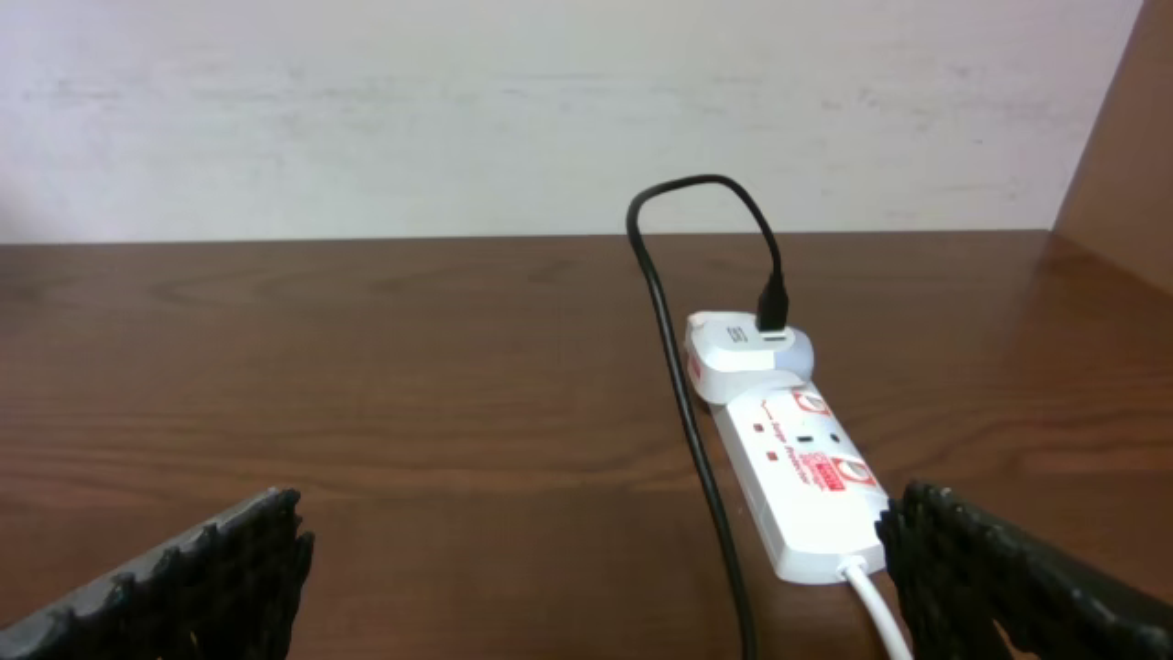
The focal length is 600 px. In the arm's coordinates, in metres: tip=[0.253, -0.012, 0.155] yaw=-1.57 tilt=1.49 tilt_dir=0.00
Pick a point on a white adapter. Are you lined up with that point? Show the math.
White adapter: at (816, 495)
Where the gripper would land if it went straight down: below the picture
Error right in the picture ≈ 0.110 m
Error up in the picture ≈ 0.143 m
Picture right, in the arm's axes = (cos(yaw), sin(yaw)) = (cos(-1.57), sin(-1.57)) = (0.001, -1.000)
Picture up, in the arm's axes = (-sin(yaw), cos(yaw)) = (1.000, 0.001)
Move = error right * picture right + error up * picture up = 0.110 * (0.001, -1.000) + 0.143 * (1.000, 0.001) = (0.143, -0.110) m
New position = tip + move = (0.253, -0.012) + (0.143, -0.110) = (0.396, -0.122) m
Distance to move = sqrt(0.143^2 + (-0.110)^2) = 0.180 m
Lined up (within 0.02 m)? 0.180 >= 0.02, so no
